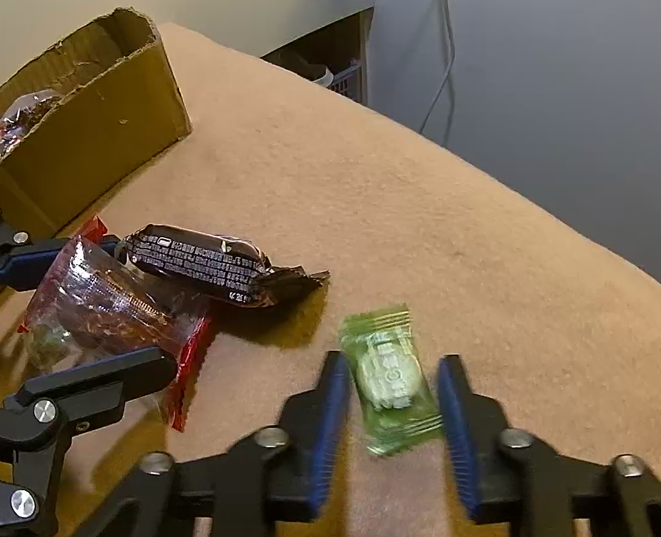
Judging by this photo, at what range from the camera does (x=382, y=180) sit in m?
0.169

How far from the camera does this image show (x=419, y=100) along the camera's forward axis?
669 millimetres

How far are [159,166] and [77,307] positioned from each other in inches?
4.24

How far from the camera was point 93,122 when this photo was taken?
0.515 feet

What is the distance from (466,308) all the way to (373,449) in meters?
0.060

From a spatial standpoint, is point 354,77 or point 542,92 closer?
point 542,92

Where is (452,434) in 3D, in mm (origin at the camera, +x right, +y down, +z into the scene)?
(31, 43, 90)

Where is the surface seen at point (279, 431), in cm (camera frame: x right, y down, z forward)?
(-1.2, 3.6, 8.1)

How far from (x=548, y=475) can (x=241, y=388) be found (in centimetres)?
10.1

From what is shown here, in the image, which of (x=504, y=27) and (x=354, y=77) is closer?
(x=504, y=27)

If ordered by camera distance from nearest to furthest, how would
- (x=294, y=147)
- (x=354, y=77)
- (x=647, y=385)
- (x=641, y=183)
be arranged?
(x=647, y=385) < (x=294, y=147) < (x=641, y=183) < (x=354, y=77)

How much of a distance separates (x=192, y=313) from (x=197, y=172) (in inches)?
3.40

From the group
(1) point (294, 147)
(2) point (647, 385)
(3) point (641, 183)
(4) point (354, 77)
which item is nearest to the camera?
(2) point (647, 385)

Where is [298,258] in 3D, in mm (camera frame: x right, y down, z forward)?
(-13, -4, 153)

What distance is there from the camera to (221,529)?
2.10 inches

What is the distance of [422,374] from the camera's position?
0.120 metres

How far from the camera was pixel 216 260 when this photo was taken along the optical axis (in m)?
0.123

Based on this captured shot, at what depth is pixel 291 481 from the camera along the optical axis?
2.75 inches

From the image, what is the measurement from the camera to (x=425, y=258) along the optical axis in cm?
14.6

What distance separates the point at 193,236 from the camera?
0.430 ft

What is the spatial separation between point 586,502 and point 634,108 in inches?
20.76

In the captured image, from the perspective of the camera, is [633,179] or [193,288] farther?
[633,179]

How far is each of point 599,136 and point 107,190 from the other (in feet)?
1.906
